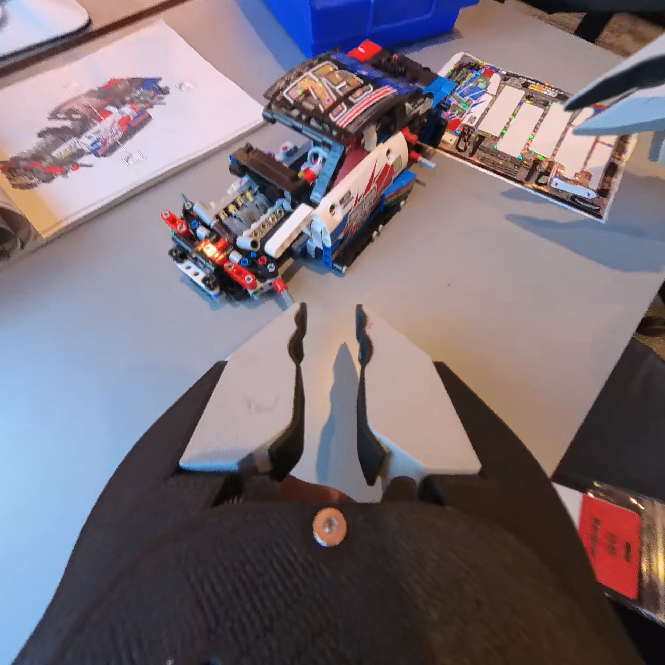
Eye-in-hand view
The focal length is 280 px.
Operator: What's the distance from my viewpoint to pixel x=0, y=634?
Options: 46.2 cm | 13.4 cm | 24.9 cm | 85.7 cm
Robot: 13.4 cm
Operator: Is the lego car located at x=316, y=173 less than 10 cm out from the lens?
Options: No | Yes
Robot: No
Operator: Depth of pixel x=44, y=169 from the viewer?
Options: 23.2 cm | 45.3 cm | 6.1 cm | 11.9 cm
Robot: 23.2 cm
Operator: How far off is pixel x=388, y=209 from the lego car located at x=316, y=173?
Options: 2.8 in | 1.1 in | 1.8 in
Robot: 2.8 in
